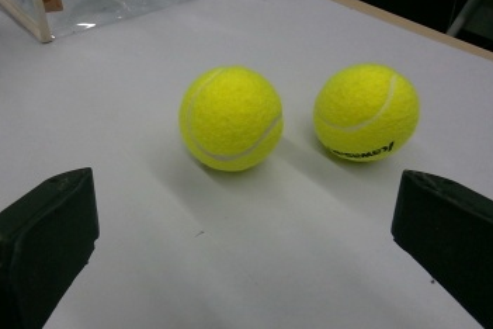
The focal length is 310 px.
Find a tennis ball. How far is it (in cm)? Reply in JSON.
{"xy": [231, 108], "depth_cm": 16.6}
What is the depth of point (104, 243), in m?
0.172
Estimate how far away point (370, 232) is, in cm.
18.9
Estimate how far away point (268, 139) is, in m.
0.179
